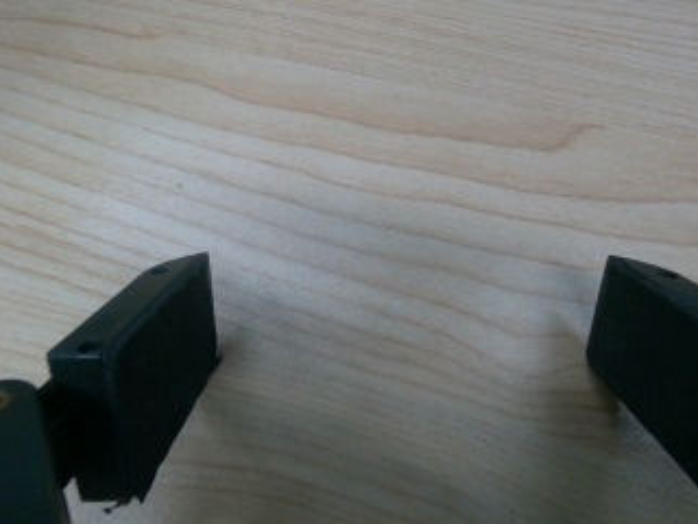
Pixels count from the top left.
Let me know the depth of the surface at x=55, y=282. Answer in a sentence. From the viewpoint of this photo, the surface at x=55, y=282 is 11.0 cm away.
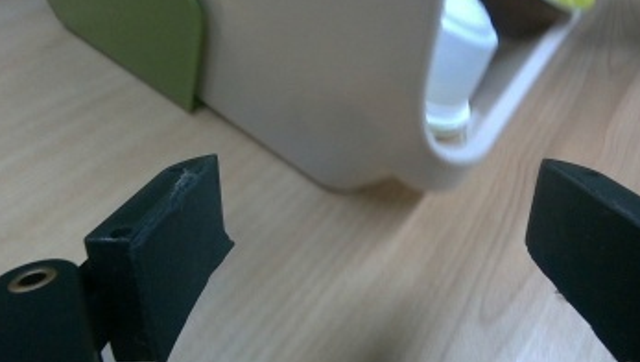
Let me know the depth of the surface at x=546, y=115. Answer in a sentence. From the viewpoint of this photo, the surface at x=546, y=115 is 20.8 cm away.
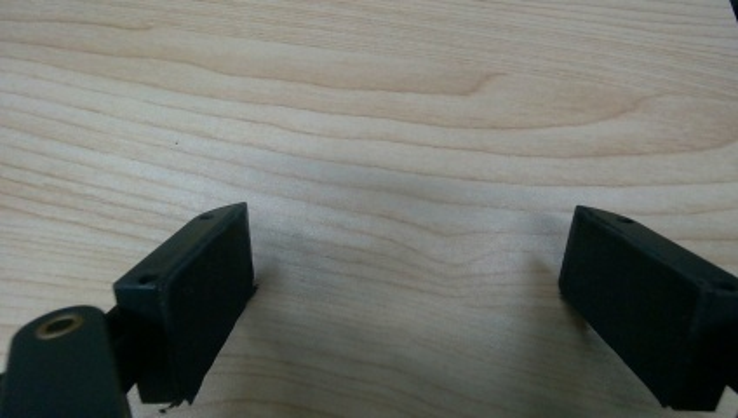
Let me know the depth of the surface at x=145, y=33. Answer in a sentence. From the viewpoint of this photo, the surface at x=145, y=33 is 14.6 cm away.
